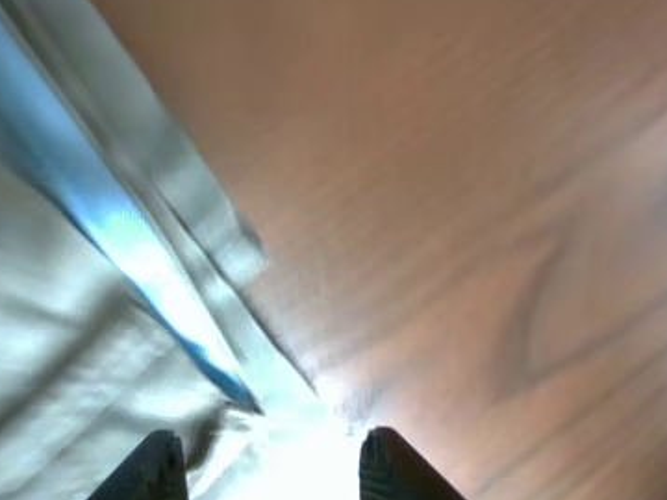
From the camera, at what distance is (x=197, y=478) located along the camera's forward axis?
17.9 cm

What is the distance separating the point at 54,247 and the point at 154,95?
0.048m

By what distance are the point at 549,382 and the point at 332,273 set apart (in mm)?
103

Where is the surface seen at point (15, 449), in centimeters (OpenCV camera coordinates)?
(-8.6, 5.4, 15.4)

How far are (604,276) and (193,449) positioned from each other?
0.535 ft

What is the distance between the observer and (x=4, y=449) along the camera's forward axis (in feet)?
0.503

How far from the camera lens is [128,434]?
167mm

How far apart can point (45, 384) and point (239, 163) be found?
8.0 centimetres

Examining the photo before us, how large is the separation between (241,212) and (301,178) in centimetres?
2.0

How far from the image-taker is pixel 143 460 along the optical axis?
0.252 feet

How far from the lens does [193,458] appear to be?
0.177 metres

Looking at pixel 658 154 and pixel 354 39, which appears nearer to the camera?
pixel 354 39

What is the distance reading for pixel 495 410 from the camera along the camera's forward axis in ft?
0.740

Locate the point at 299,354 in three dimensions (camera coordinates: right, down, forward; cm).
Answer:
(-1.1, 3.2, 18.7)

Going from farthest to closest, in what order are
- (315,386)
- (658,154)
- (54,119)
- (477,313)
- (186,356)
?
(658,154) → (477,313) → (315,386) → (186,356) → (54,119)

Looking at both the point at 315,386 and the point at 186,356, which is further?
the point at 315,386

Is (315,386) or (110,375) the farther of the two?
(315,386)

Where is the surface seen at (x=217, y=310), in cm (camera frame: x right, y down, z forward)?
(-3.4, 1.7, 17.3)

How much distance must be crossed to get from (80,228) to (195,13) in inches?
2.54

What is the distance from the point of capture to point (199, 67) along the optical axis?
159 millimetres

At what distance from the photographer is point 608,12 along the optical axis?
0.216 m

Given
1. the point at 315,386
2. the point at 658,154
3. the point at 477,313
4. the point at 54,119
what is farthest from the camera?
the point at 658,154

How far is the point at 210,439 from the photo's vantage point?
179mm
